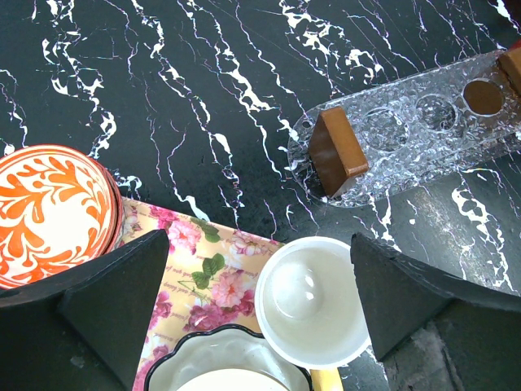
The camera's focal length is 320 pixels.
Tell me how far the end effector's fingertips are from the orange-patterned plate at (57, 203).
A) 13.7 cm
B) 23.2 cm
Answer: B) 23.2 cm
